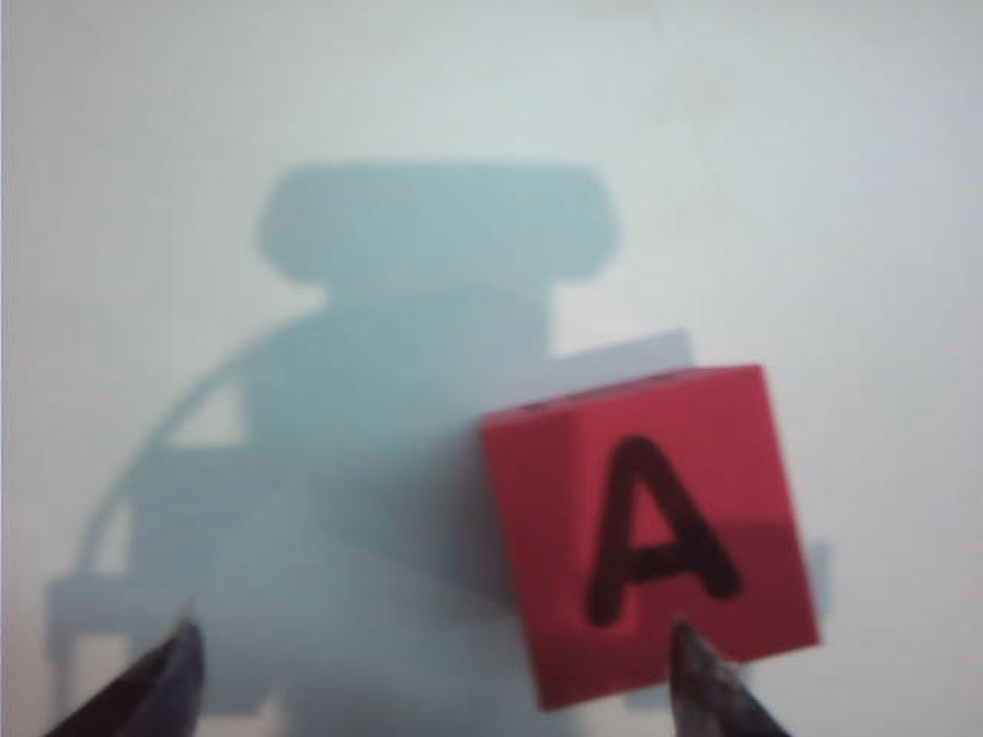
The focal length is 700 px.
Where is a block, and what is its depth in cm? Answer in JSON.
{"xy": [647, 515], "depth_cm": 12.0}
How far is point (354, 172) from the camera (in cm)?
17.0
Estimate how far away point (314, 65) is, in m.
0.17
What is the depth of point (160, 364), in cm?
16.7
